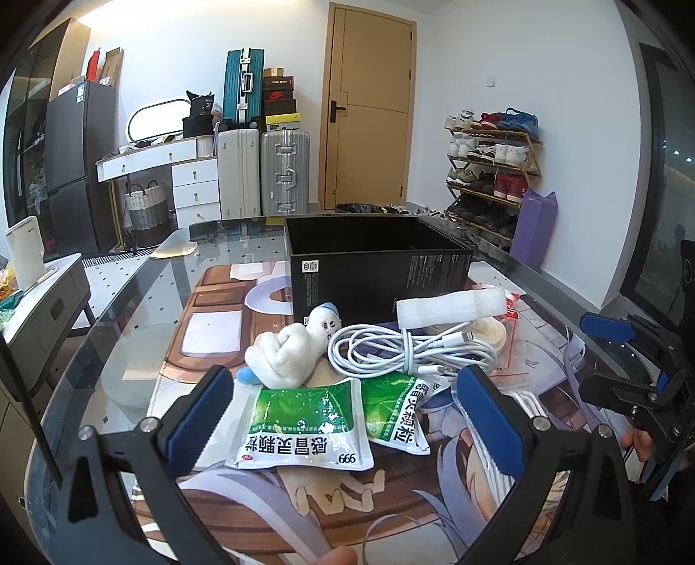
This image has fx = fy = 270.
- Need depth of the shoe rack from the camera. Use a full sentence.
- The distance between the lens and the shoe rack is 131.5 cm.
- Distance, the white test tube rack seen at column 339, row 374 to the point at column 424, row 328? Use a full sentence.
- This image doesn't seem to have a white test tube rack in it.
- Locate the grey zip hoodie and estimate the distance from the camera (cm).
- I can't tell, because I don't see any grey zip hoodie.
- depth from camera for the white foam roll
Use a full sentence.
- The white foam roll appears at a camera distance of 19.1 cm.
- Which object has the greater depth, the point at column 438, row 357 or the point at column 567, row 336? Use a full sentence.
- Of the pair the point at column 438, row 357 and the point at column 567, row 336, the one farther out is the point at column 567, row 336.
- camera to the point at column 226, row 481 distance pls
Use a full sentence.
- Along the camera's viewing axis, the point at column 226, row 481 is 11.0 cm out.
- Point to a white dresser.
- column 173, row 170
